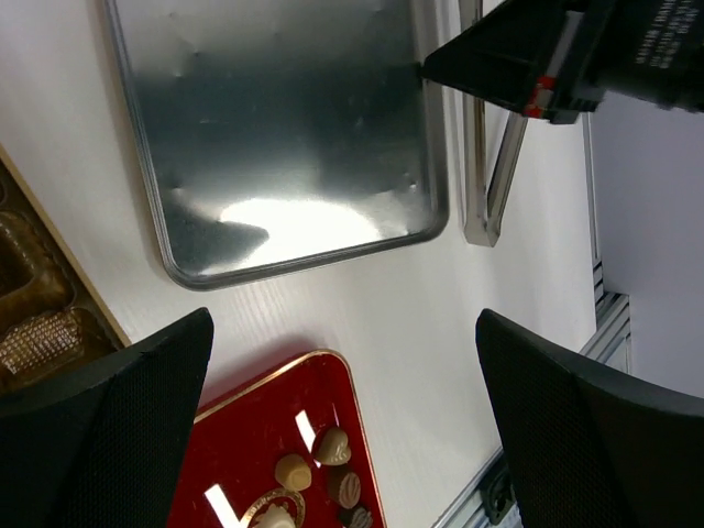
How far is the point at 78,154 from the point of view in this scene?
20.3 centimetres

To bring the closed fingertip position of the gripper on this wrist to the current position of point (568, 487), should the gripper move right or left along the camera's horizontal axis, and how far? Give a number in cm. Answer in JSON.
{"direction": "right", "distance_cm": 4.7}

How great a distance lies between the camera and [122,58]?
0.208 meters

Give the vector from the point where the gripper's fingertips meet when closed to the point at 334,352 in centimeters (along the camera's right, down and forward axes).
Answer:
(-0.9, 4.0, 14.4)

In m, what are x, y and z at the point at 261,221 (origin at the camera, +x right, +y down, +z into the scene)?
(-0.056, -0.028, 0.265)

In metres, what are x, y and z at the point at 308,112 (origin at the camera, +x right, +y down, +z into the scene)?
(-0.028, -0.097, 0.273)

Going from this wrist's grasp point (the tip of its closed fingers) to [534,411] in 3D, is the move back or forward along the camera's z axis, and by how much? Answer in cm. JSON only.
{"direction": "back", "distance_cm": 4.7}

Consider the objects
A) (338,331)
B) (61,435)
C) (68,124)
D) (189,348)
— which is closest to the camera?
(61,435)

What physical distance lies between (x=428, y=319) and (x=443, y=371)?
0.061m

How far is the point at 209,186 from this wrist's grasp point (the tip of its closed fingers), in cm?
13.7

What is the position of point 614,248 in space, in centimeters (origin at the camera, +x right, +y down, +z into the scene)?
(40.5, -2.9, 66.3)

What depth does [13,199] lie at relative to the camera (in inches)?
5.82

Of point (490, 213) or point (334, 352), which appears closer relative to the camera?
point (334, 352)

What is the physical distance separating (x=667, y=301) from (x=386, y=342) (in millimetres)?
534

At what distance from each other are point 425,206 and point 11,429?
321mm

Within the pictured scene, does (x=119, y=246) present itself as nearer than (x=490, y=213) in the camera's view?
Yes

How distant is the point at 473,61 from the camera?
251 mm

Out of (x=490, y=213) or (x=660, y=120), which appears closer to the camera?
(x=490, y=213)

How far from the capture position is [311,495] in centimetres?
32.3

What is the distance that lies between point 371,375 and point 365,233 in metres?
0.116

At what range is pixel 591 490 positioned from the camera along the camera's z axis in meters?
0.079

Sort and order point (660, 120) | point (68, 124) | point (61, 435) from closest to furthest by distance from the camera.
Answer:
1. point (61, 435)
2. point (68, 124)
3. point (660, 120)

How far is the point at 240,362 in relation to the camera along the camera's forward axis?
0.894 ft

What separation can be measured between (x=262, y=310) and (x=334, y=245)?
0.068 metres

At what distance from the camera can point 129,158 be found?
21.6 cm

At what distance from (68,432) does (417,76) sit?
0.318 metres

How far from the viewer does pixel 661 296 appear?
2.119 feet
